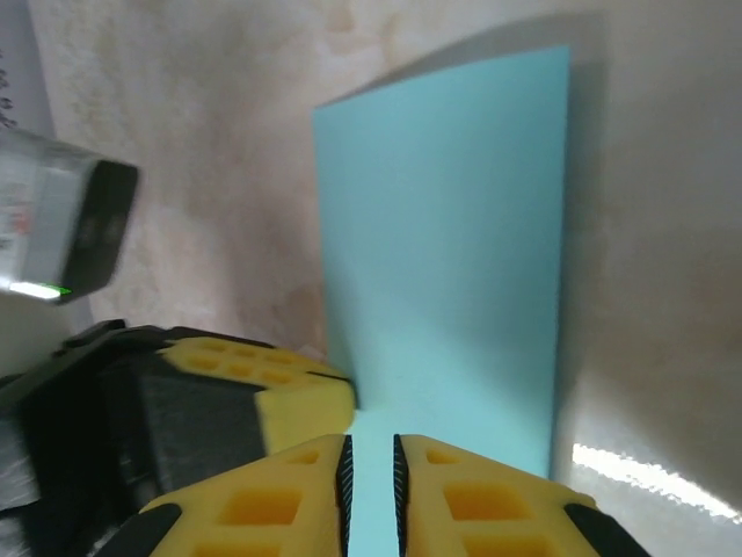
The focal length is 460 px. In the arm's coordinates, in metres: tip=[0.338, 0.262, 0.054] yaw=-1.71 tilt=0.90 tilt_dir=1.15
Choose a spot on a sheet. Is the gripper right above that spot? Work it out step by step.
Sheet: pixel (452, 232)
Where the gripper would land: (495, 395)
Gap right in the image: about -0.015 m
Gap up in the image: about 0.041 m
Image right, in the arm's axes = (cos(yaw), sin(yaw)) = (cos(-1.71), sin(-1.71)) = (-0.139, -0.990)
Image up, in the arm's axes = (-sin(yaw), cos(yaw)) = (0.990, -0.139)
Move = gap right * image right + gap up * image up = -0.015 * (-0.139, -0.990) + 0.041 * (0.990, -0.139) = (0.043, 0.009) m
Goal = tip + move = (0.338, 0.262) + (0.043, 0.009) = (0.381, 0.271) m
Length of the move = sqrt(0.043^2 + 0.009^2) = 0.044 m
Lined up (within 0.02 m)? 0.044 >= 0.02, so no
